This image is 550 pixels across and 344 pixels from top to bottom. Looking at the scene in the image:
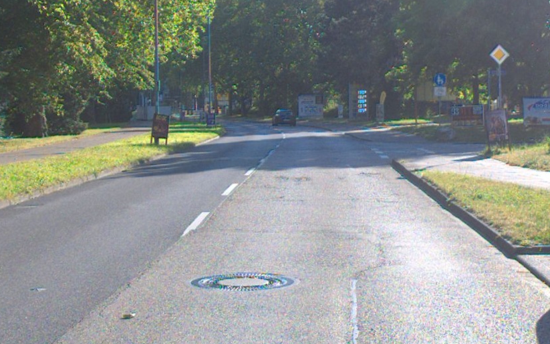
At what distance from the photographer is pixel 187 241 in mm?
12730

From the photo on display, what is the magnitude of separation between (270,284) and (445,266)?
1.96 meters

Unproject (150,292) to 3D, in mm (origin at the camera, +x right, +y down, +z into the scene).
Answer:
(-1046, 966, 9282)

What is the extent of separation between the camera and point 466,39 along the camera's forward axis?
53.4 m

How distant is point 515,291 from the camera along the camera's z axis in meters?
9.24

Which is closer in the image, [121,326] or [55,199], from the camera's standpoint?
[121,326]

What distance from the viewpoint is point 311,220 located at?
49.4ft

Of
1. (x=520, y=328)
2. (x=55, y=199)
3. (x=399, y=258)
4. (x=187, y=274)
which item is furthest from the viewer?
(x=55, y=199)

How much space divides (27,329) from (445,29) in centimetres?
5255

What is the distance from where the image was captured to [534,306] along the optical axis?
860cm

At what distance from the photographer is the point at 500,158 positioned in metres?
28.5

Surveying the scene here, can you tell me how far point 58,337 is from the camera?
771 centimetres

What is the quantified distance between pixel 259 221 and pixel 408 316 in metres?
6.80

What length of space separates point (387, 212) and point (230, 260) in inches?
217

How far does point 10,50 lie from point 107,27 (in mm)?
9499

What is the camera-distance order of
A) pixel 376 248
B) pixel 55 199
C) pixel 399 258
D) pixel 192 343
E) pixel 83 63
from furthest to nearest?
pixel 83 63 → pixel 55 199 → pixel 376 248 → pixel 399 258 → pixel 192 343

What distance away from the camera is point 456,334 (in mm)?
7582

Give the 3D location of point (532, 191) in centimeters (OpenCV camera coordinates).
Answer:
(434, 31, 1801)

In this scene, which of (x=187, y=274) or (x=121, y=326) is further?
(x=187, y=274)

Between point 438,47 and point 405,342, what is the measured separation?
50.1 metres

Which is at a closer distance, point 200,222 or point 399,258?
point 399,258

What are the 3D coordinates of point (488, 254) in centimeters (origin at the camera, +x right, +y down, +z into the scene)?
(230, 84, 1159)

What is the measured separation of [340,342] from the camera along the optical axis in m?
7.40
